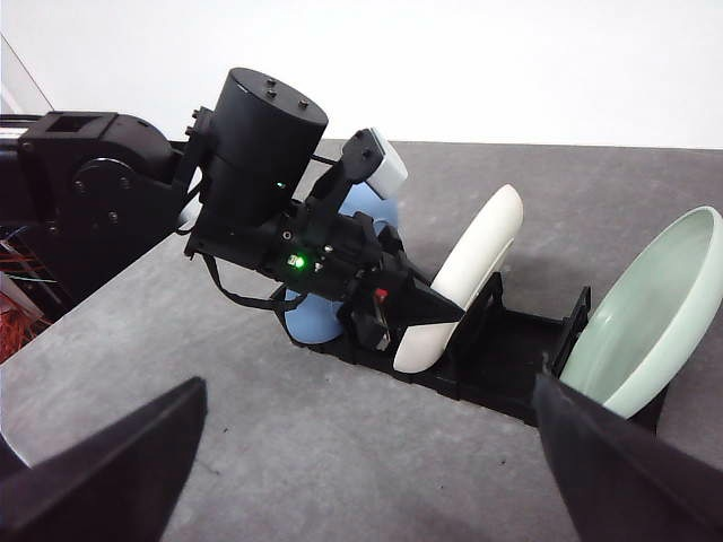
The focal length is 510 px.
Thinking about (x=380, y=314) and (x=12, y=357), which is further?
(x=12, y=357)

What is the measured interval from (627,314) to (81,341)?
2.444ft

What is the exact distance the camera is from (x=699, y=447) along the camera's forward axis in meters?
0.40

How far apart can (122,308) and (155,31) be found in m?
0.72

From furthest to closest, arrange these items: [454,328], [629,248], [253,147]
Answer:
[629,248] > [454,328] > [253,147]

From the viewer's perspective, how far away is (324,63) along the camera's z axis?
3.148ft

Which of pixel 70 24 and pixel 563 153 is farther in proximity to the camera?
pixel 70 24

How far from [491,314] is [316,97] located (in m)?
0.67

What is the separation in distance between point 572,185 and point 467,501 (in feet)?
1.52

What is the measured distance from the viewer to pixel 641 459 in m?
0.09

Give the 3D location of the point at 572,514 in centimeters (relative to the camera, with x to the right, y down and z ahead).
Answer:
(4.2, 5.1, 10.7)

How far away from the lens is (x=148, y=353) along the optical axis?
27.84 inches

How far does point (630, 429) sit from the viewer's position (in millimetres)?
96

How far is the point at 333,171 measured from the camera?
0.36 meters

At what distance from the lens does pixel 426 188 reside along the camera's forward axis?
0.82 m

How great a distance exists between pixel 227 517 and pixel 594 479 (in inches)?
17.81

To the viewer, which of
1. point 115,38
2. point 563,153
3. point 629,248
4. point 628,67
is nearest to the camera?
point 629,248

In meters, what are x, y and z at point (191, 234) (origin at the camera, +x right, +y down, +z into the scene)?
(-0.123, -0.024, 0.350)

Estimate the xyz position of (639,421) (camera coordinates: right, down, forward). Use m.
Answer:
(0.200, 0.114, 0.383)

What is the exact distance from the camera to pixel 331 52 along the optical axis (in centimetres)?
93.4

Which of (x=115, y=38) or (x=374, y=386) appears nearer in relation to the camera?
(x=374, y=386)

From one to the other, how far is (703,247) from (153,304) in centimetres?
72.5

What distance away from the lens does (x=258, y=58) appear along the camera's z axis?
41.34 inches
